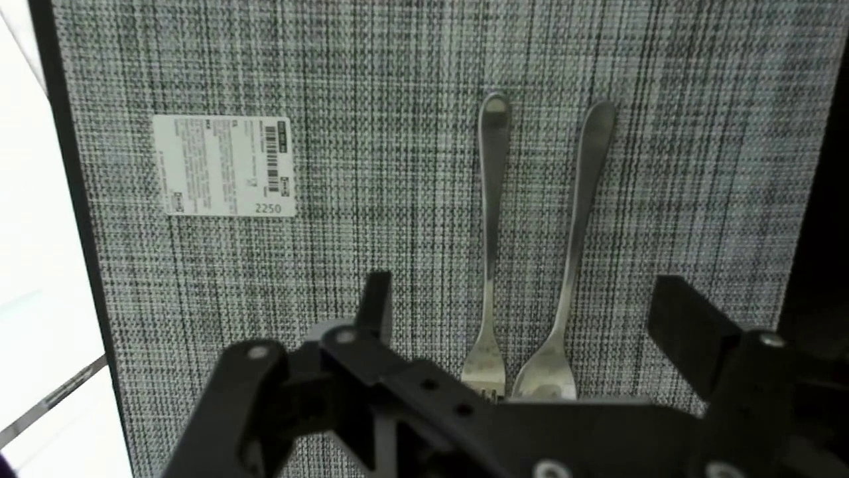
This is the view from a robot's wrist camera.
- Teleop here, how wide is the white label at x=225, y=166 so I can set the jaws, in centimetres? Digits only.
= 6
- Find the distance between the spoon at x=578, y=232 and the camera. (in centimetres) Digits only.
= 22
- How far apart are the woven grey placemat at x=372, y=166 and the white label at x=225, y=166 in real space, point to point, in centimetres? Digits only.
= 7
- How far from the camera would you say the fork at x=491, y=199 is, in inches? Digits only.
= 9
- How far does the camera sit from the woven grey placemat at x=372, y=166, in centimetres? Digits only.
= 22
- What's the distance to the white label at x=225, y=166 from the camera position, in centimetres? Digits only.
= 22
